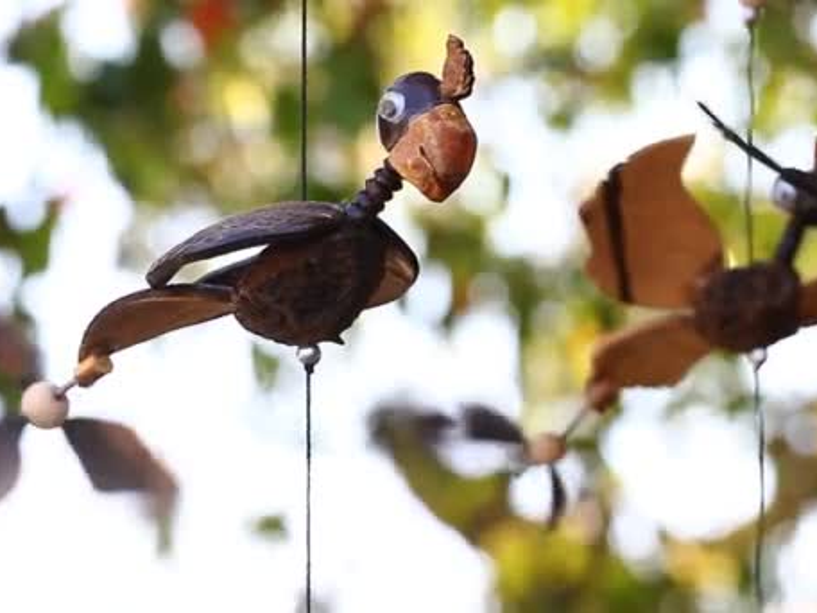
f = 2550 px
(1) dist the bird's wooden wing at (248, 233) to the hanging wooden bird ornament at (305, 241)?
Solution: 41 mm.
